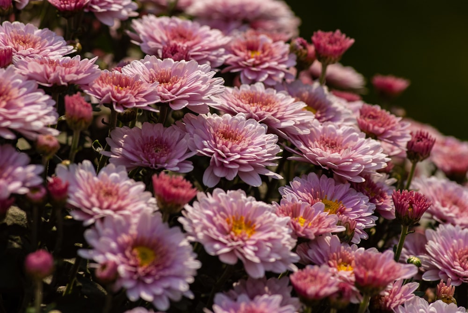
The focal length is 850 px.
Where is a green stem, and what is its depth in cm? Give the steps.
Location: (401, 242)
Endpoints: (396, 261), (405, 225)
Apparent size = √((405 − 396)² + (261 − 225)²) = 37 px
Actual size ≈ 1.8 cm
Distance from the camera = focal length × actual size ÷ apparent size = 850 × 1.8 ÷ 37 = 41.4 cm
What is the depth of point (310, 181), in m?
0.409
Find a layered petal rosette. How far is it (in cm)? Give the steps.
Location: (241, 231)
Endpoints: (186, 205), (297, 259)
Apparent size = √((297 − 186)² + (259 − 205)²) = 123 px
Actual size ≈ 5.2 cm
Distance from the camera = focal length × actual size ÷ apparent size = 850 × 5.2 ÷ 123 = 35.9 cm
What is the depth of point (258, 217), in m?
0.362
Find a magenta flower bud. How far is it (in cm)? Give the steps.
Location: (409, 206)
Endpoints: (392, 193), (422, 215)
Apparent size = √((422 − 392)² + (215 − 193)²) = 37 px
Actual size ≈ 1.8 cm
Distance from the camera = focal length × actual size ÷ apparent size = 850 × 1.8 ÷ 37 = 41.4 cm
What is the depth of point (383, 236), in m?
0.466
